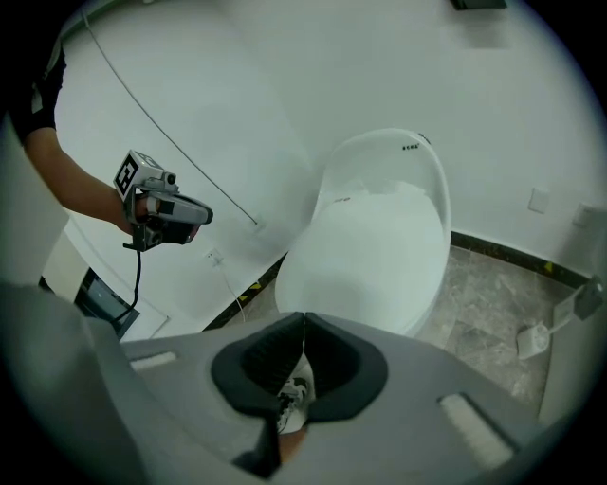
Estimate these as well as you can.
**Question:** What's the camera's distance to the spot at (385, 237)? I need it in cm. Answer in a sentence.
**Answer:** That's 28.4 cm.

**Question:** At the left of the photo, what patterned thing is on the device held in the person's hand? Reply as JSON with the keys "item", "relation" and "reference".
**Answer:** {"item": "black-and-white square marker", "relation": "on", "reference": "hand-held device"}

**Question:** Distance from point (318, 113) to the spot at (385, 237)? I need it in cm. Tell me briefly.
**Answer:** Close to 83.7 cm.

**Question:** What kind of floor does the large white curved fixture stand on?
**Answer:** Grey marbled floor

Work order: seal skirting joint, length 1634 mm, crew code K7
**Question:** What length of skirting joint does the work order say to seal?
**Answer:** 1634 mm

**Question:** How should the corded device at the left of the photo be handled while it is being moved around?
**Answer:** Grip it firmly and keep its cable from snagging or being pulled.

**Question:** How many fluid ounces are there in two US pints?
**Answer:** 32 fluid ounces

